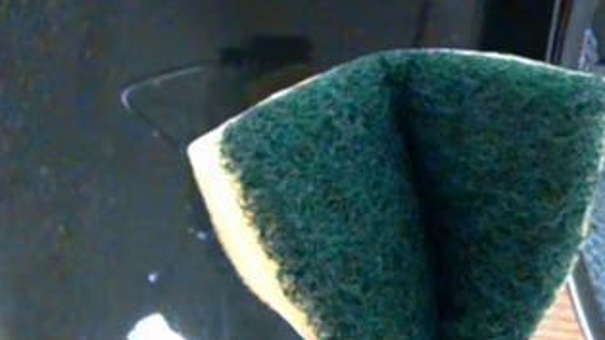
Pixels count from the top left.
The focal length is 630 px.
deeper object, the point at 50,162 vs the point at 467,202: The point at 50,162
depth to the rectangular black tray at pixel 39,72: 21.2cm
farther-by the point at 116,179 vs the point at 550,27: 3.2cm
